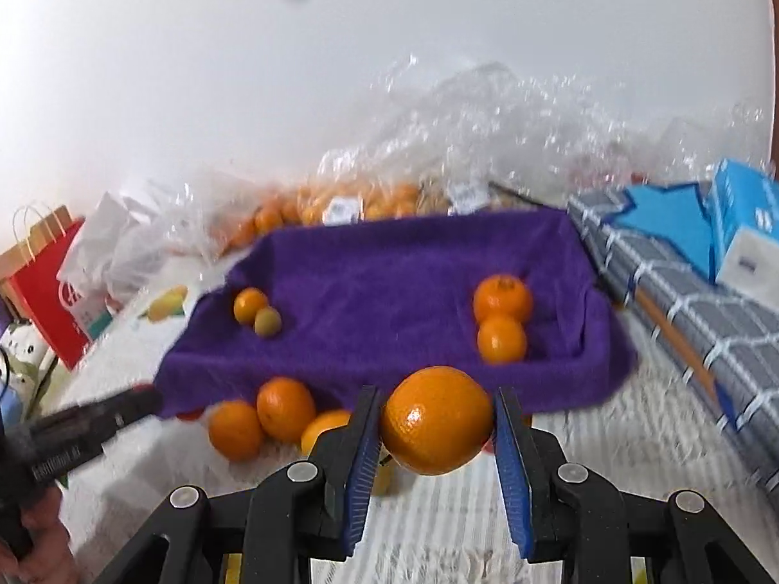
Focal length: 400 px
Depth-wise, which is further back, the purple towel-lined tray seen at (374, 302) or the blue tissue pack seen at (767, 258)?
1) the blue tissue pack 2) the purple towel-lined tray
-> 2)
